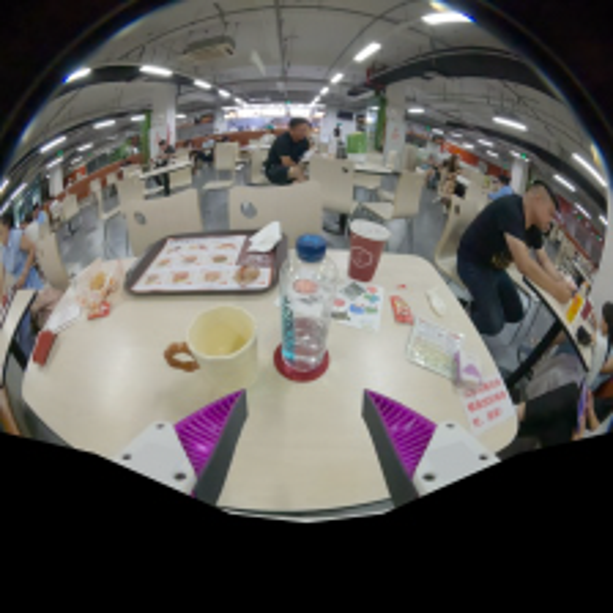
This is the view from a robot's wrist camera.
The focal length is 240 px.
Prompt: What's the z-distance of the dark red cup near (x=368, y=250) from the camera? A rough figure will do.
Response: 49 centimetres

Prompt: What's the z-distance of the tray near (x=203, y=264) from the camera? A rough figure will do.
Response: 56 centimetres

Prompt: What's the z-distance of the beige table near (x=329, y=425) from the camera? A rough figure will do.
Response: 30 centimetres

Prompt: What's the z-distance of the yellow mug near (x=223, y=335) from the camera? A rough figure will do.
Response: 34 centimetres

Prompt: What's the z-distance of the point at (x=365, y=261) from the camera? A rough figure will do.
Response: 51 centimetres

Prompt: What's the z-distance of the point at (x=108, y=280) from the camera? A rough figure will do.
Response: 43 centimetres

